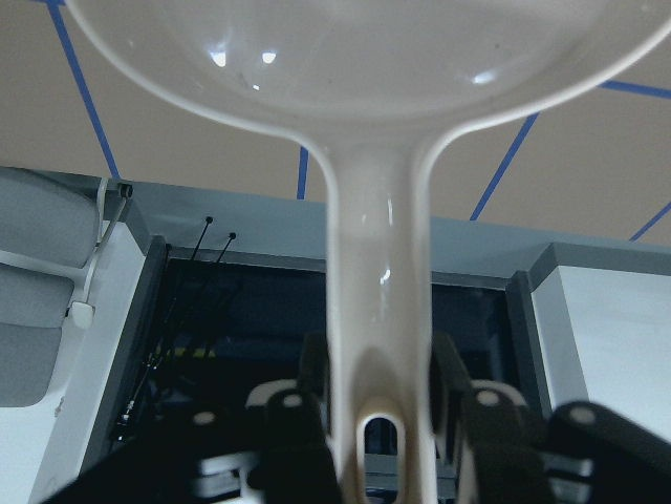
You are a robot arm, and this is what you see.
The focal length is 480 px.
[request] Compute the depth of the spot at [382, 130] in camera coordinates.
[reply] around 15.3 centimetres
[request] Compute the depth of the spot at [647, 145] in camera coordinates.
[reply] around 51.7 centimetres
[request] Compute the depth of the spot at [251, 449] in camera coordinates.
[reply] around 10.0 centimetres
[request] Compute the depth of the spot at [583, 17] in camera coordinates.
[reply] around 16.7 centimetres
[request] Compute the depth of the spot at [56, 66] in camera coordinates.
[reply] around 47.6 centimetres
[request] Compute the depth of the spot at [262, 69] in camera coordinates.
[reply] around 18.3 centimetres
